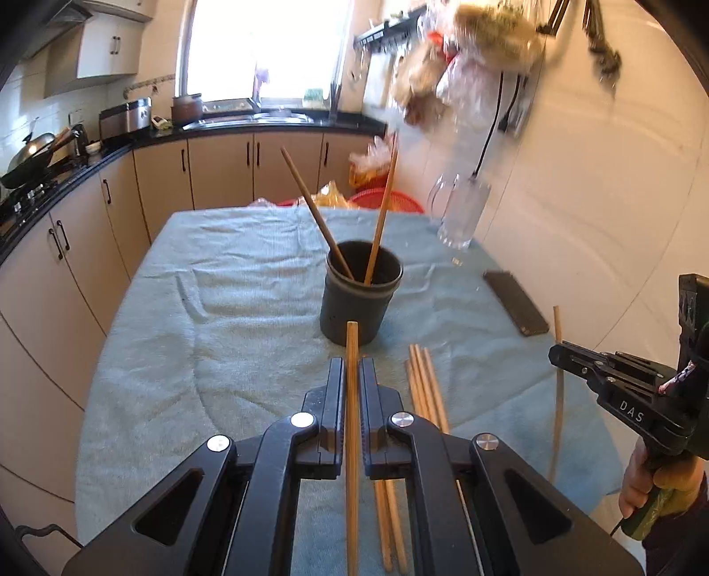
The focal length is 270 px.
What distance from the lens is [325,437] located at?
2.75 inches

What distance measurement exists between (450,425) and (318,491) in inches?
6.13

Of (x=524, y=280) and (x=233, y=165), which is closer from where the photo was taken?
(x=524, y=280)

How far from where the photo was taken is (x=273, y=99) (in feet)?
4.96

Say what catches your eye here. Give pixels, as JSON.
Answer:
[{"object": "window", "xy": [265, 48]}]

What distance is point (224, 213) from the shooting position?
513 millimetres

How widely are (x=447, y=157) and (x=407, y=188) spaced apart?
0.33 m

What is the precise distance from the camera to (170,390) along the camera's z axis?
0.755 ft

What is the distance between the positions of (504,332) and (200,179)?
1533 millimetres

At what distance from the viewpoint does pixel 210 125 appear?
3.718 ft

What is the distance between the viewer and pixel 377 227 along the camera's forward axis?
0.30m

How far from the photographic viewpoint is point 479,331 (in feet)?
1.24

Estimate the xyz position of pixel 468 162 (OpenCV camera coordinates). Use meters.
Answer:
(0.368, -0.421, 0.738)

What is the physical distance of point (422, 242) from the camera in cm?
55.1

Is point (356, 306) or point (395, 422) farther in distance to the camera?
point (356, 306)

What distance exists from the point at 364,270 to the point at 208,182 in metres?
1.38

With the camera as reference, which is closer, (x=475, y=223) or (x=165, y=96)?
(x=475, y=223)

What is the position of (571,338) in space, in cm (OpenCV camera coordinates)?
(48.2, 9.6, 45.3)
